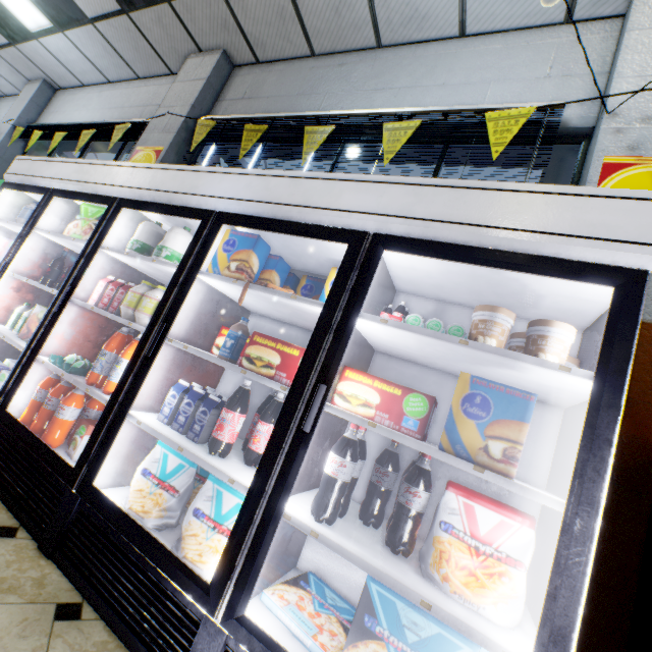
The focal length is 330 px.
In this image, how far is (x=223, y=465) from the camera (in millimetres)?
1540

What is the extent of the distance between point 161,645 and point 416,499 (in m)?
1.17

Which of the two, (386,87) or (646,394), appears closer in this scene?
(646,394)

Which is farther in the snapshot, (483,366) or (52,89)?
(52,89)

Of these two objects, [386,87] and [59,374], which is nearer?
[59,374]

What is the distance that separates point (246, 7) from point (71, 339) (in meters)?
4.19

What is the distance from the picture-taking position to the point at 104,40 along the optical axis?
201 inches

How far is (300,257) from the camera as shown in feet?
7.22

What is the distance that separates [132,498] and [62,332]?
4.55ft

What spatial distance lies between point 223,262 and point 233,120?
10.1 ft

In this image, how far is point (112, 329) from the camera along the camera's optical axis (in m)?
2.63

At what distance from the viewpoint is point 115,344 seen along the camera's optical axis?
2039 millimetres

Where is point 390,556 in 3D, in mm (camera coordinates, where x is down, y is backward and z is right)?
(895, -1265, 251)

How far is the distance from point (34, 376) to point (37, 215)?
1501 millimetres

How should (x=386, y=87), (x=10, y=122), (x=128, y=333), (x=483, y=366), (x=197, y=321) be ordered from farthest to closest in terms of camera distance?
(x=10, y=122)
(x=386, y=87)
(x=128, y=333)
(x=197, y=321)
(x=483, y=366)

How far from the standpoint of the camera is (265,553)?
4.06 feet

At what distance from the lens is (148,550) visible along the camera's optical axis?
4.62 feet

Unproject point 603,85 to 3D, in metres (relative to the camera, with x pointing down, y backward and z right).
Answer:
(-1.92, -2.59, 2.21)

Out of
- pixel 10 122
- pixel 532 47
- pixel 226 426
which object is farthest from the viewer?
pixel 10 122

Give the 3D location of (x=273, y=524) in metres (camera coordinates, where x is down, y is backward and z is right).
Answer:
(0.77, -1.26, -0.20)

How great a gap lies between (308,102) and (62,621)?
4.65 metres

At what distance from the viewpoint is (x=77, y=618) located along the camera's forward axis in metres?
1.35

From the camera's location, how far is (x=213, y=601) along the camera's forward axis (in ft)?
4.08
